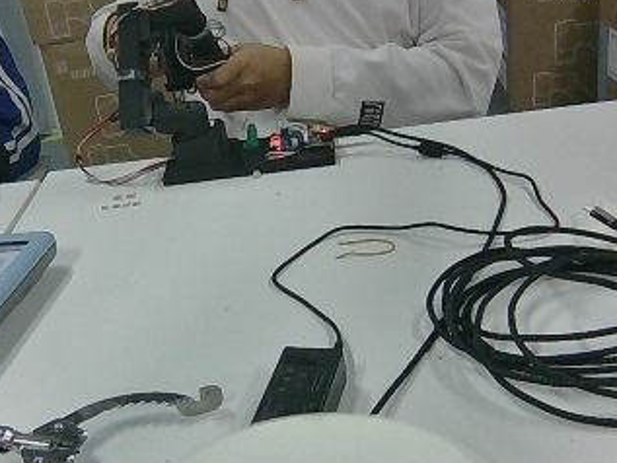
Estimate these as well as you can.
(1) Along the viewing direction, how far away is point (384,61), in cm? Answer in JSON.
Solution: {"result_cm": 122.3}
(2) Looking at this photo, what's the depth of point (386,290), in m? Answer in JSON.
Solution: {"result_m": 0.769}
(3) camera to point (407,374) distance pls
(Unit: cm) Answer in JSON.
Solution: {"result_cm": 65.8}
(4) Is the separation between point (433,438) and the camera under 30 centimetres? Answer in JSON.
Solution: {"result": true}
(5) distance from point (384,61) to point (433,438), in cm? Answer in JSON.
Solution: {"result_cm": 111.8}
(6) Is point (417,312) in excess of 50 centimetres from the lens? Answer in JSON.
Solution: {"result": true}
